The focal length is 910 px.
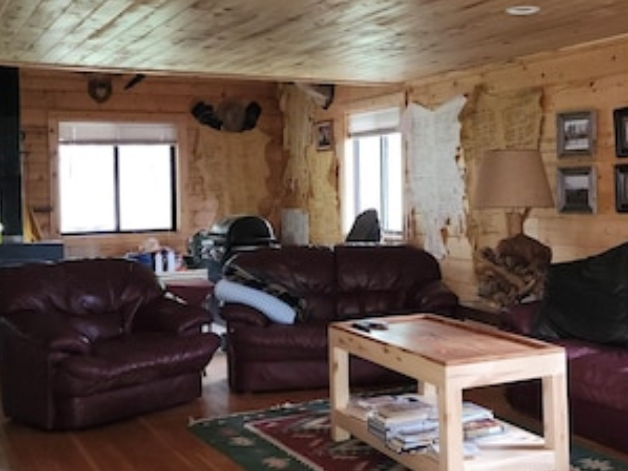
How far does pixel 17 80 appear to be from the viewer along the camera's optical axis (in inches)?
332

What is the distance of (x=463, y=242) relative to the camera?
7052 mm

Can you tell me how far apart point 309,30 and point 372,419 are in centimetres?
228

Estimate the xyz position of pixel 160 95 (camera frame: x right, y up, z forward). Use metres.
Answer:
(-1.56, 1.45, 9.54)

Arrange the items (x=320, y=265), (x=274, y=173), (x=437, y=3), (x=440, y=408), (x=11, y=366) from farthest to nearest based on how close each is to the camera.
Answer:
(x=274, y=173)
(x=320, y=265)
(x=11, y=366)
(x=437, y=3)
(x=440, y=408)

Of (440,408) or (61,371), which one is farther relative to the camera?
(61,371)

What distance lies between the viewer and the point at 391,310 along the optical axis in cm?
655

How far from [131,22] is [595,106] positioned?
113 inches

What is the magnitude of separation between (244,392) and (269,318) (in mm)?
488

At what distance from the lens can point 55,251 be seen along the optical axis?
833 centimetres

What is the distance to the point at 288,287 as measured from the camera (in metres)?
6.41

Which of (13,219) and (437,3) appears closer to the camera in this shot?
(437,3)

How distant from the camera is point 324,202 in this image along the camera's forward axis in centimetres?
928

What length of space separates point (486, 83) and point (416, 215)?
1.45 metres

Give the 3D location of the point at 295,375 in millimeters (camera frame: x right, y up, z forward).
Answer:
(-110, -892, 5921)

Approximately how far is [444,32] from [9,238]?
491 centimetres

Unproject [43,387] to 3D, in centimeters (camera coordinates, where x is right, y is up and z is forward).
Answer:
(-142, -80, 508)

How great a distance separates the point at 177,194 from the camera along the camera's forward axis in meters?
9.71

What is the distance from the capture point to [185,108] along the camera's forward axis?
9.67 meters

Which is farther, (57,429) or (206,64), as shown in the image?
(206,64)

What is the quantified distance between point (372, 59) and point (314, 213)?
3.28m

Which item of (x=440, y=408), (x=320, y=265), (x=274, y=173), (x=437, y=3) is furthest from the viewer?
(x=274, y=173)

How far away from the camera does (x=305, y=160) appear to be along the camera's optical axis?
9615mm
